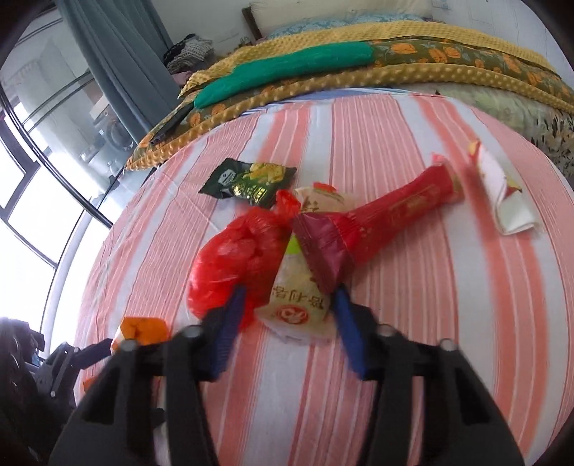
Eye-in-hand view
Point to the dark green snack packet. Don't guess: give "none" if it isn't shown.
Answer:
<248, 179>
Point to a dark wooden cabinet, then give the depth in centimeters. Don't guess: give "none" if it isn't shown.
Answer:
none
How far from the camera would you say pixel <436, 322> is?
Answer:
The camera is 9.4 cm from pixel <436, 322>.
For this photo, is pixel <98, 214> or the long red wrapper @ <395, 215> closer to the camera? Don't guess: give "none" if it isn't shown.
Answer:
The long red wrapper @ <395, 215>, it seems.
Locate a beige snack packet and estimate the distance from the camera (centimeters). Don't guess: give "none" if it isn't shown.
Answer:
<298, 305>, 10.6 cm
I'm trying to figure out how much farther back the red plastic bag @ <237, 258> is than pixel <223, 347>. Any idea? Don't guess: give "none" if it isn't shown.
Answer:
It's 4.2 cm deeper.
